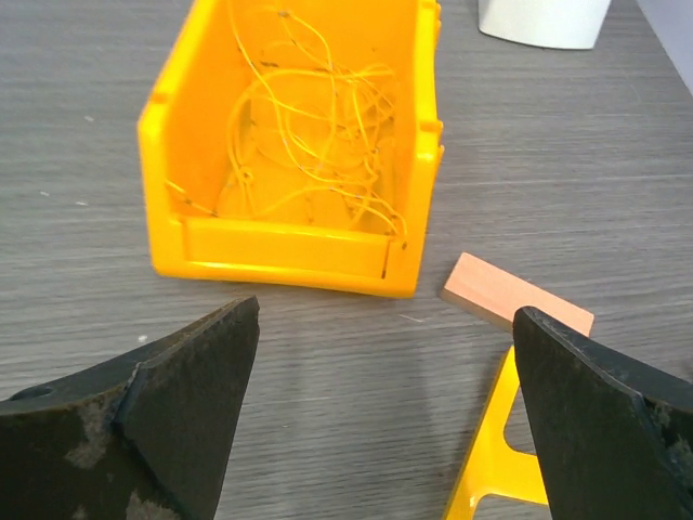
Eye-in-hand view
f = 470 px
Query: Work out how far point [668, 352] is from the camera's viewpoint.
Result: around 23.2 centimetres
Query: So how far away from us is point [444, 66] in this picture?
Result: around 33.9 centimetres
Query: If you stretched a string from point [444, 66] straight to point [394, 483], how long would it be?
Result: around 28.1 centimetres
Query: Which is more close to camera, point [96, 68] or point [237, 348]?
Result: point [237, 348]
